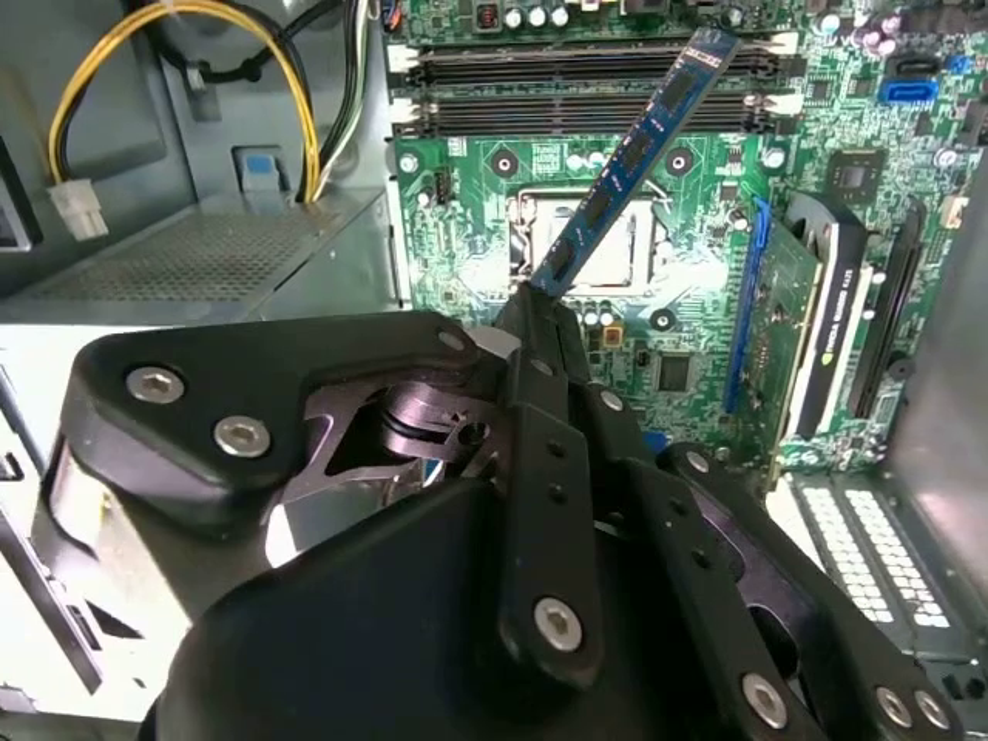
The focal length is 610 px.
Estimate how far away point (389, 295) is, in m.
0.30
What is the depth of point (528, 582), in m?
0.07
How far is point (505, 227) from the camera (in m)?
0.28
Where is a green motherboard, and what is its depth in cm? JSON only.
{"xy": [852, 104], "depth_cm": 24.1}
